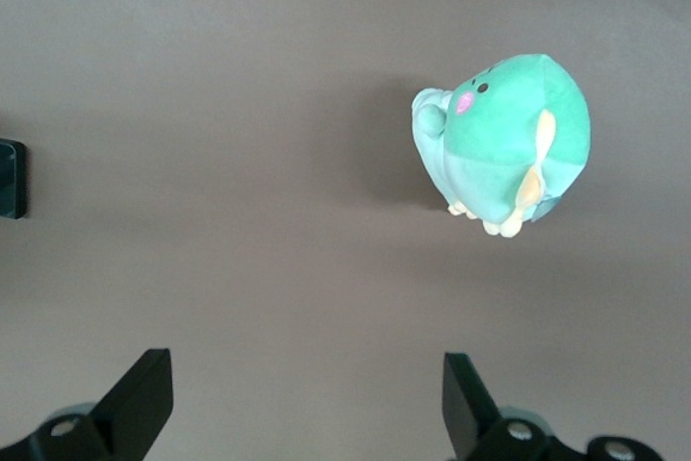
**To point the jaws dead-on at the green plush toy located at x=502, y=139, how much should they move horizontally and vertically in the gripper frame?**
Right: 0.121 m, then up: 0.079 m.

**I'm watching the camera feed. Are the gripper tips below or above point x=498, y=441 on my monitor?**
Above.

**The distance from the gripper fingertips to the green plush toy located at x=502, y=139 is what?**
Roughly 0.214 m.

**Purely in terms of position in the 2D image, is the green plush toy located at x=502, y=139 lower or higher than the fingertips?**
Higher.

